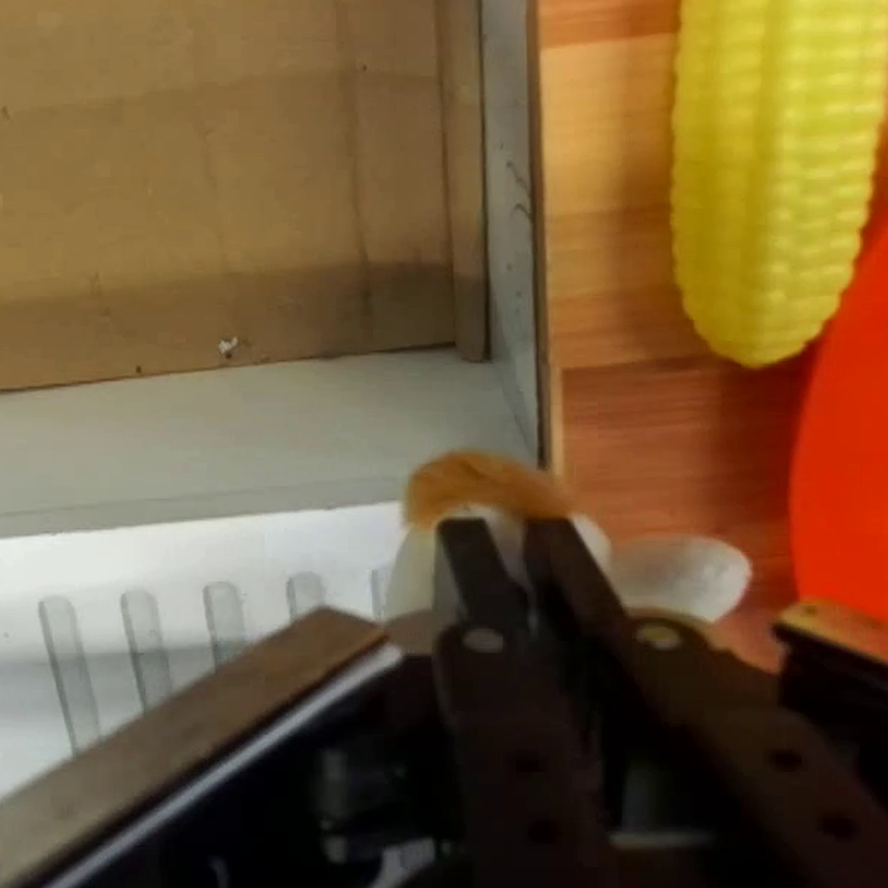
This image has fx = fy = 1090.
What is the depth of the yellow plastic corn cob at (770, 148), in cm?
16.4
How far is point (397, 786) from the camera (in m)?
0.123
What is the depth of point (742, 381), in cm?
21.3
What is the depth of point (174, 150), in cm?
29.5
